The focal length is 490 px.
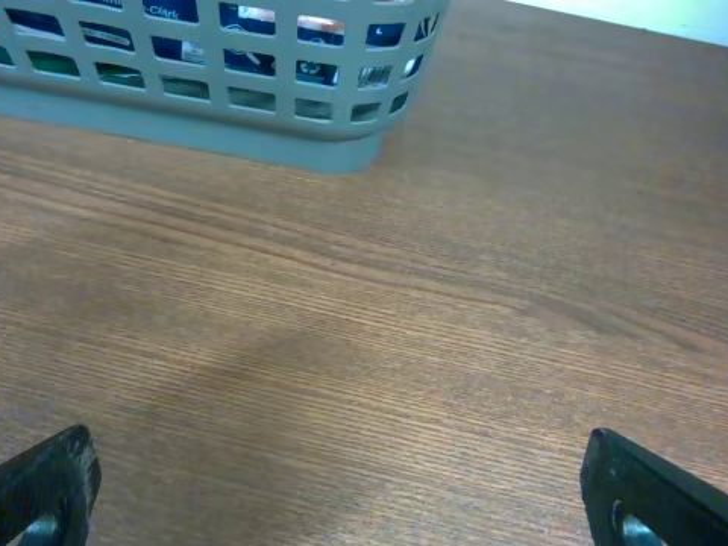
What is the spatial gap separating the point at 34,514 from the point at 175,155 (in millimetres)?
266

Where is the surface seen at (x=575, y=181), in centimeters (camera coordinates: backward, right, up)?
(-35.2, 14.9, 6.5)

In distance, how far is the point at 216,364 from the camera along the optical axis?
0.224 m

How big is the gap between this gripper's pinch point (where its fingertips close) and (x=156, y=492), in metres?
0.131

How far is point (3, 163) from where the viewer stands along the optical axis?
0.918 feet

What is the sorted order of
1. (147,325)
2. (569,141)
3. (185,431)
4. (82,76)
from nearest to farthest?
(185,431), (147,325), (82,76), (569,141)

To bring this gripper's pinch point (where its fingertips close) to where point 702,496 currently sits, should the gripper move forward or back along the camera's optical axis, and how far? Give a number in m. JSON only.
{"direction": "back", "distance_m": 0.025}

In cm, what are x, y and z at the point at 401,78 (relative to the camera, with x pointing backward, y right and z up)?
(-26.4, 2.0, 10.5)

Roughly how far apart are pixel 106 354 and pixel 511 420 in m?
0.189

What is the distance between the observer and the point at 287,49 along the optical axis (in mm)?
234

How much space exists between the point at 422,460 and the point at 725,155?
37.0 centimetres

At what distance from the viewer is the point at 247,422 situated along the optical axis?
0.691 feet

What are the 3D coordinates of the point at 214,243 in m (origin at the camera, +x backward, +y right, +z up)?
(-0.267, -0.082, 0.016)

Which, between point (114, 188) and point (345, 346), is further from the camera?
point (114, 188)

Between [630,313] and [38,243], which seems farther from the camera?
[630,313]

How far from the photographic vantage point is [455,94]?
0.399 metres

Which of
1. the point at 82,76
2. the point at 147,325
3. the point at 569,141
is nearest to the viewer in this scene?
the point at 147,325

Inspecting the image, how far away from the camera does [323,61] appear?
0.239m

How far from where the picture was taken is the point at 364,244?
284 millimetres

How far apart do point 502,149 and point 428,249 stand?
123 mm

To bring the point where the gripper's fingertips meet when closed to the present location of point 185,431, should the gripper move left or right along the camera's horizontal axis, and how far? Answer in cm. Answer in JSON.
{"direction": "left", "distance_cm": 7.1}

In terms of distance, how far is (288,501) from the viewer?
0.636 ft

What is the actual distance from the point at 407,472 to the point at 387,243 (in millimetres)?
128

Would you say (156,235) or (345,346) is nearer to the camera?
(345,346)

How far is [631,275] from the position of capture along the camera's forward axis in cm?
30.3

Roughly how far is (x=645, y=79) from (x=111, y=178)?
0.466 metres

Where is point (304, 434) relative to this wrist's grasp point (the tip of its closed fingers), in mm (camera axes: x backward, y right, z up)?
(-117, -21, -35)
